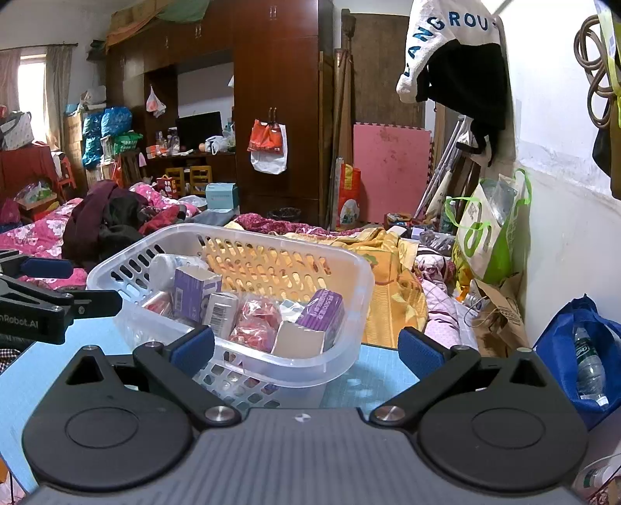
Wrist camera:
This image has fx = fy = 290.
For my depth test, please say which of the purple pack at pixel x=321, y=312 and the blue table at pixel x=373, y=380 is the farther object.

the blue table

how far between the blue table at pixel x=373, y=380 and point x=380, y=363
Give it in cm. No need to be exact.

approx. 3 cm

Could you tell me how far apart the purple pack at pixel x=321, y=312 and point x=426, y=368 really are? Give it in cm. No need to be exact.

approx. 18 cm

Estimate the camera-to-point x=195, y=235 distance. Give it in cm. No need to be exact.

approx. 39 cm

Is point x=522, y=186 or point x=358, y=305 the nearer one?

point x=358, y=305

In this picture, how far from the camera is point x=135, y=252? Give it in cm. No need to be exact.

approx. 33 cm

